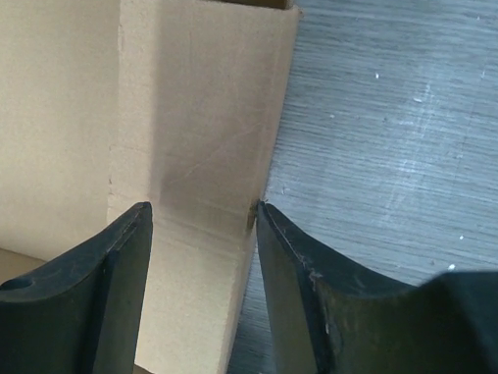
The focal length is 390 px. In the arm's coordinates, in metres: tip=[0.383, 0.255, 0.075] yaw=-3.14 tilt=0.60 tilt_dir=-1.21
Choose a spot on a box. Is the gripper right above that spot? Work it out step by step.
Box: pixel (75, 88)
Going straight down, the gripper lands at: (203, 204)
Offset right in the picture ~ -0.086 m
Offset up in the picture ~ 0.036 m
Picture right, in the arm's axes = (cos(yaw), sin(yaw)) = (cos(-3.14), sin(-3.14)) = (-1.000, -0.002)
Picture up, in the arm's axes = (-sin(yaw), cos(yaw)) = (0.002, -1.000)
Move = offset right * picture right + offset up * picture up = -0.086 * (-1.000, -0.002) + 0.036 * (0.002, -1.000) = (0.086, -0.036) m
Goal = tip + move = (0.383, 0.255) + (0.086, -0.036) = (0.469, 0.219) m
Distance to move = sqrt(0.086**2 + (-0.036)**2) = 0.093 m
Lined up (within 0.02 m)? 0.093 >= 0.02, so no
